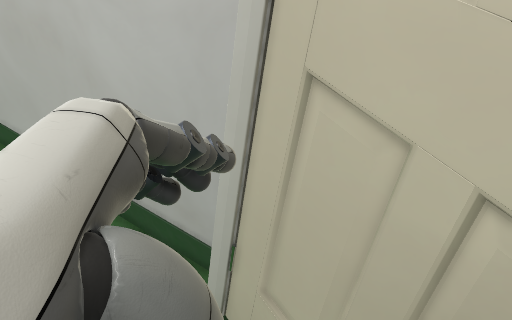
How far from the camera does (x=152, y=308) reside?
0.315ft

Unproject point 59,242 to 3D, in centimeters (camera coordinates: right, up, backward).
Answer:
(-3.7, -1.5, -8.6)

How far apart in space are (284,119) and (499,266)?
42.0 centimetres

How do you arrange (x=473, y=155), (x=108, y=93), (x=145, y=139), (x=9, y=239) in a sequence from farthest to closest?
1. (x=108, y=93)
2. (x=473, y=155)
3. (x=145, y=139)
4. (x=9, y=239)

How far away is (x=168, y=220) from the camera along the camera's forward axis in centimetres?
141.9

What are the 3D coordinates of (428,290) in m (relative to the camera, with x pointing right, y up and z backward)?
(0.241, -0.183, -0.638)

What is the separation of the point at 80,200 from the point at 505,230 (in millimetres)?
540

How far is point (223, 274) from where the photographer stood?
1.178 metres

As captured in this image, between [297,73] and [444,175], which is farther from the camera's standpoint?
[297,73]

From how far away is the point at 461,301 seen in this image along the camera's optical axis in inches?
23.34

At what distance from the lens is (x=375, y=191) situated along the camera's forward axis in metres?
0.682

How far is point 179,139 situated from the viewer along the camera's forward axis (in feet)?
0.550

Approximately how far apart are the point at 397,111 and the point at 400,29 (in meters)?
0.105

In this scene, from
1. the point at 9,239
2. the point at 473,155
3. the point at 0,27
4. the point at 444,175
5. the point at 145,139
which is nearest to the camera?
the point at 9,239

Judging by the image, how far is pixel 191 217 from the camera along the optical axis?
1.348 metres

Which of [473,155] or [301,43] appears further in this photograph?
[301,43]

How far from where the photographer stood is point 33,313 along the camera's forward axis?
0.243 feet

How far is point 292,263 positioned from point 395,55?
493 mm

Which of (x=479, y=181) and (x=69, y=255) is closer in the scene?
(x=69, y=255)

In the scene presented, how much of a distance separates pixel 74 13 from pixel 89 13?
61 mm

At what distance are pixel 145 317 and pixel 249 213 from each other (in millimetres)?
928

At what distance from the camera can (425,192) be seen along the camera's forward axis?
59.5 cm

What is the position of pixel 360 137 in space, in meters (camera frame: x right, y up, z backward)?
(0.156, 0.033, -0.678)
